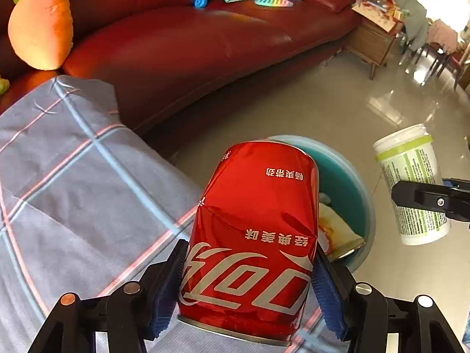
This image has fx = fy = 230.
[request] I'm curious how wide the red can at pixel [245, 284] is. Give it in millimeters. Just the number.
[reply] 55
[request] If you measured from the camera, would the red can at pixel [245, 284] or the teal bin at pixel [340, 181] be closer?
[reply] red can
